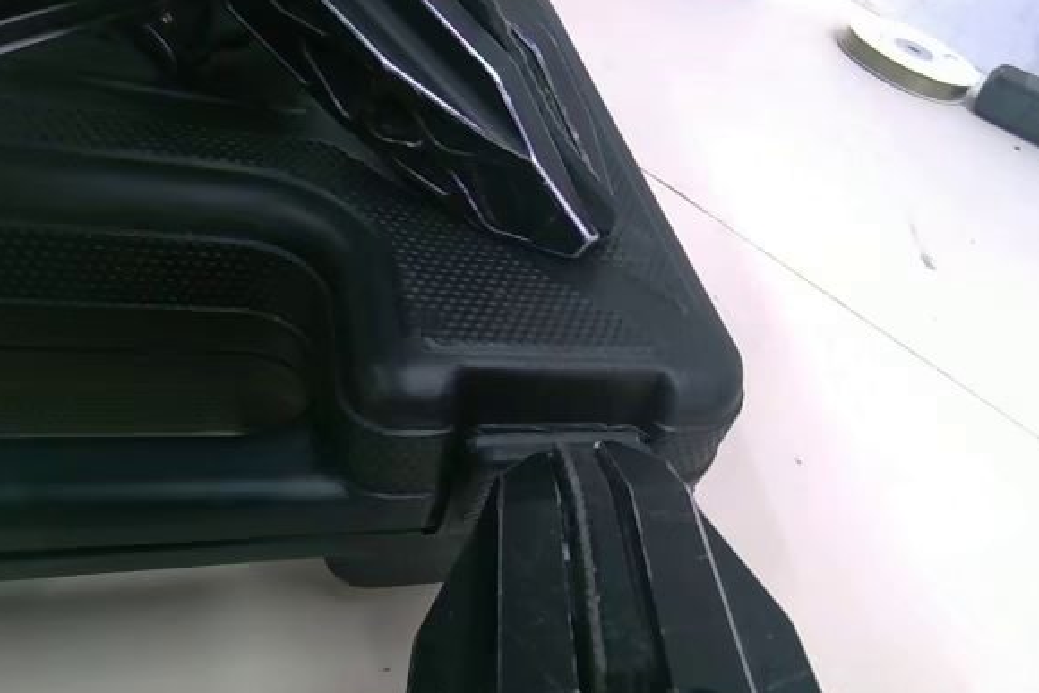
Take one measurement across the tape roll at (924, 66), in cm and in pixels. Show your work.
Actual size ≈ 8.4 cm
Opposite edges: (848, 28), (969, 89)
Apparent size = √((969 - 848)² + (89 - 28)²) = 136 px
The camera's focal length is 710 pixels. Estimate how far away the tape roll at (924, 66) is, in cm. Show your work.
Distance = focal length × actual size / apparent size = 710 × 8.4 / 136 = 43.9 cm
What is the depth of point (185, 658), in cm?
11.3
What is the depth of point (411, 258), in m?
0.103
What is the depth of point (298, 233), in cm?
10.3
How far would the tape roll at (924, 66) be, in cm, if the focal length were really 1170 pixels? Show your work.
Distance = focal length × actual size / apparent size = 1170 × 8.4 / 136 = 72.3 cm
